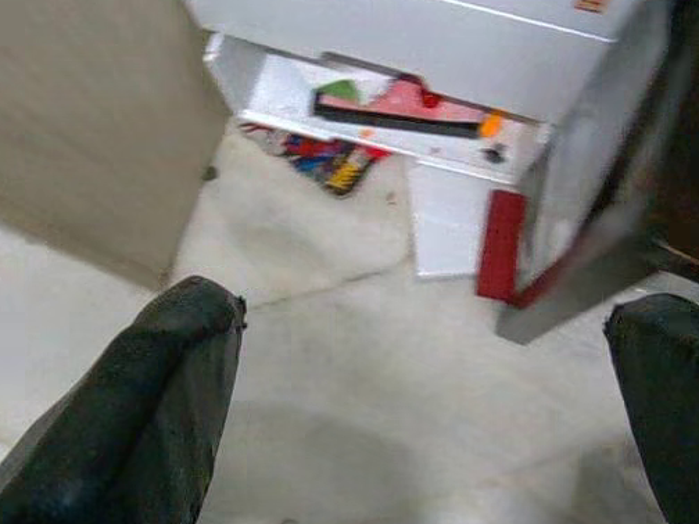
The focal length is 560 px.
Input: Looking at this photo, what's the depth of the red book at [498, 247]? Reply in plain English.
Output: Along the camera's viewing axis, the red book at [498, 247] is 0.710 metres out.
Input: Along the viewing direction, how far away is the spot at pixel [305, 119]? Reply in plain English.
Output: The image puts the spot at pixel [305, 119] at a depth of 0.742 metres.
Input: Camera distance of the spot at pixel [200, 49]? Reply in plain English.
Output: The distance from the camera to the spot at pixel [200, 49] comes out to 0.665 metres.
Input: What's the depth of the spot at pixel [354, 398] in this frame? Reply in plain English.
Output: The distance from the camera to the spot at pixel [354, 398] is 0.707 metres.
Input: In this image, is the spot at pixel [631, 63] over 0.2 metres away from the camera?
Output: yes
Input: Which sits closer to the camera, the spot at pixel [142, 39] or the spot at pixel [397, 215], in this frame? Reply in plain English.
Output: Comparing the spot at pixel [142, 39] with the spot at pixel [397, 215], the nearer to the camera is the spot at pixel [142, 39].
